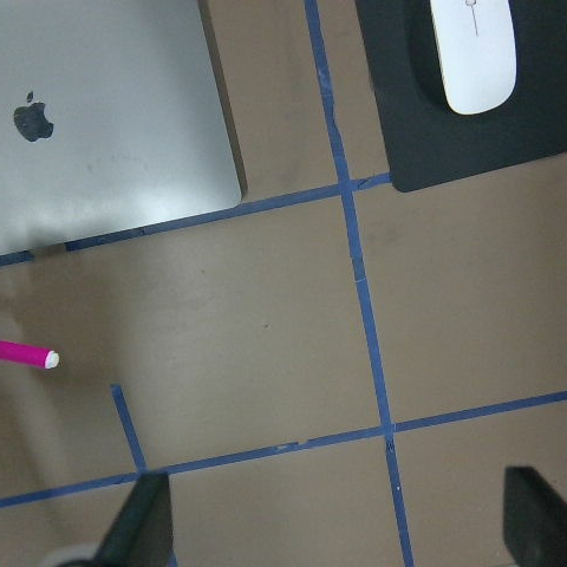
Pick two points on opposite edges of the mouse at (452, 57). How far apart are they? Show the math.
Real span ≈ 7.9 cm
Endpoints: (410, 57), (515, 57)
Span in pixels = 515 − 410 = 105 px
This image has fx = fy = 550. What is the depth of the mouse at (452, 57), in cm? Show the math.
Distance = focal length × real span / span in pixels = 550 × 7.9 / 105 = 41.4 cm
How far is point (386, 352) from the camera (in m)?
0.506
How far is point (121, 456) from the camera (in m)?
0.531
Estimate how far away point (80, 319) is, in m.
0.492
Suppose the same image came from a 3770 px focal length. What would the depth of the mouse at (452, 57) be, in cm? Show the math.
Distance = focal length × real span / span in pixels = 3770 × 7.9 / 105 = 283.6 cm
